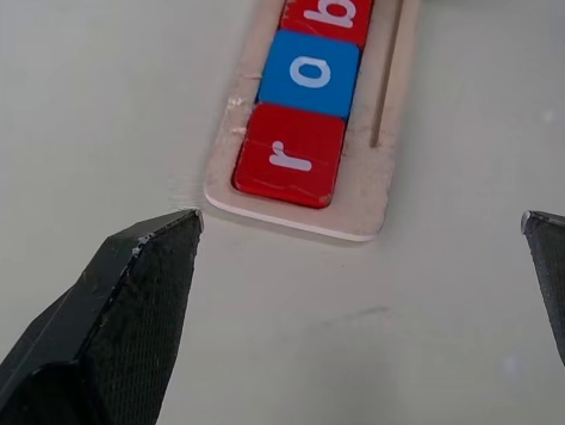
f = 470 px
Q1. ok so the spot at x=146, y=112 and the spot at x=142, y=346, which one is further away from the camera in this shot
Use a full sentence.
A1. Of the pair the spot at x=146, y=112 and the spot at x=142, y=346, the one farther out is the spot at x=146, y=112.

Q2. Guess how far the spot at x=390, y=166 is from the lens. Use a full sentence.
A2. The distance from the camera to the spot at x=390, y=166 is 5.8 inches.

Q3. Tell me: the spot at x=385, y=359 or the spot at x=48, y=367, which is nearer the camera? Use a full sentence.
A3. From the camera's viewpoint, the closer of the spot at x=385, y=359 and the spot at x=48, y=367 is the spot at x=48, y=367.

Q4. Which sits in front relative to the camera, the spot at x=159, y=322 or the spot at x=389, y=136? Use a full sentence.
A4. Between the spot at x=159, y=322 and the spot at x=389, y=136, the lens is nearest to the spot at x=159, y=322.

